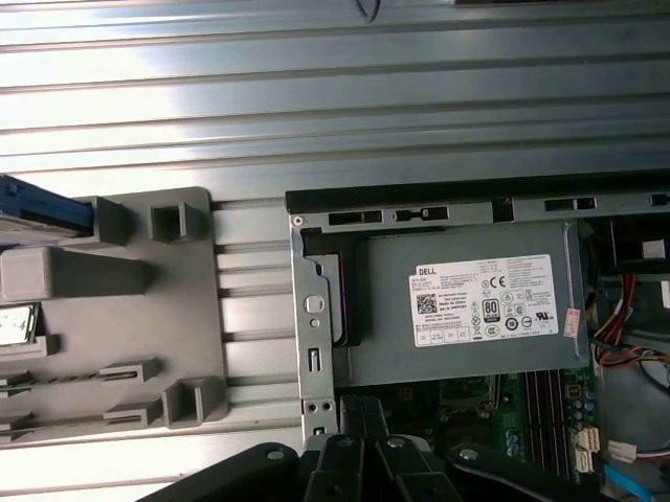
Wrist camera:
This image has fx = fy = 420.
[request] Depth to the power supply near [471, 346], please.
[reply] From the lens, the power supply near [471, 346] is about 0.216 meters away.
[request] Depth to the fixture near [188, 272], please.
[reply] From the lens, the fixture near [188, 272] is about 0.364 meters away.
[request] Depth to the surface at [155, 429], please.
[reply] From the lens, the surface at [155, 429] is about 0.362 meters away.
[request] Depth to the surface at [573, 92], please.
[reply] From the lens, the surface at [573, 92] is about 0.384 meters away.
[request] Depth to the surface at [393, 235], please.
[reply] From the lens, the surface at [393, 235] is about 0.217 meters away.
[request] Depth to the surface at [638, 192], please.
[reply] From the lens, the surface at [638, 192] is about 0.213 meters away.
